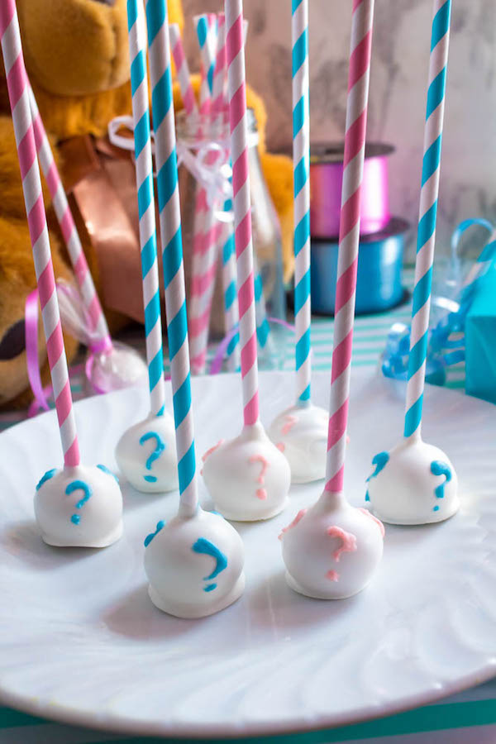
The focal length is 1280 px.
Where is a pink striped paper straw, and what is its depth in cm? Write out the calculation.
Pixel: (203, 217)
Opposite edges: (198, 373), (211, 13)
Size in the image = √((211 − 198)² + (373 − 13)²) = 360 px
Physical size ≈ 17.4 cm
Depth = focal length × physical size / size in the image = 1280 × 17.4 / 360 = 61.9 cm
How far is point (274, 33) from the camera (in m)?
0.724
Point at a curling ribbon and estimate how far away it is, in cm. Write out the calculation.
Pixel: (189, 160)
Opposite edges: (110, 122), (229, 178)
Size in the image = √((229 − 110)² + (178 − 122)²) = 132 px
Physical size ≈ 6.2 cm
Depth = focal length × physical size / size in the image = 1280 × 6.2 / 132 = 60.1 cm
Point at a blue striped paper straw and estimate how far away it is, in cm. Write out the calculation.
Pixel: (231, 292)
Opposite edges: (227, 199), (234, 369)
Size in the image = √((234 − 227)² + (369 − 199)²) = 170 px
Physical size ≈ 8.3 cm
Depth = focal length × physical size / size in the image = 1280 × 8.3 / 170 = 62.5 cm
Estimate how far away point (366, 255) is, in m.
0.669
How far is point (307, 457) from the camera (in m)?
0.516
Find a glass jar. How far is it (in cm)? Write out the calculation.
Pixel: (218, 209)
Opposite edges: (206, 120), (263, 345)
Size in the image = √((263 − 206)² + (345 − 120)²) = 232 px
Physical size ≈ 11.3 cm
Depth = focal length × physical size / size in the image = 1280 × 11.3 / 232 = 62.3 cm
